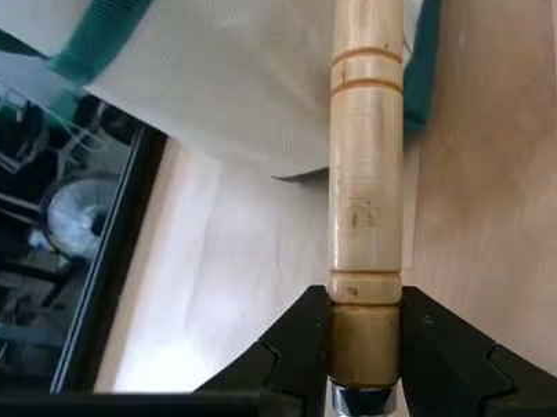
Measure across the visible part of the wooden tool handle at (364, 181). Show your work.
Actual span ≈ 1.5 cm
Endpoints: (331, 181), (400, 181)
Span in pixels = 400 - 331 = 69 px
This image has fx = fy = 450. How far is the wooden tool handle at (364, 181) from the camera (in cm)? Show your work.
Distance from the camera = focal length · actual span / span in pixels = 450 · 1.5 / 69 = 9.8 cm
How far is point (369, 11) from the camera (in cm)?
10.1
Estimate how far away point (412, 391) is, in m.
0.085
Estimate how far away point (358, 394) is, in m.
0.090
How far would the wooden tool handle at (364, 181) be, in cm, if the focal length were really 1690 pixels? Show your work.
Distance from the camera = focal length · actual span / span in pixels = 1690 · 1.5 / 69 = 36.7 cm
